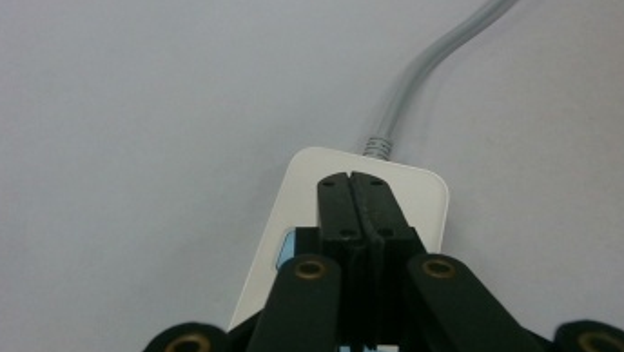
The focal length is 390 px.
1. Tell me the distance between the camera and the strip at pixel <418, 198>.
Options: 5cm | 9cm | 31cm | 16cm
16cm
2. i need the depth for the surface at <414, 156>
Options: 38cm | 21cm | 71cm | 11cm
21cm
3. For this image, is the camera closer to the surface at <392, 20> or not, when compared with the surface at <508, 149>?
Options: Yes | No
No
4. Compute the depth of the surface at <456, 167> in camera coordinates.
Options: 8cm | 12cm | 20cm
20cm
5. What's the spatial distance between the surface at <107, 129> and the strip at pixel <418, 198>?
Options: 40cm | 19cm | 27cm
19cm
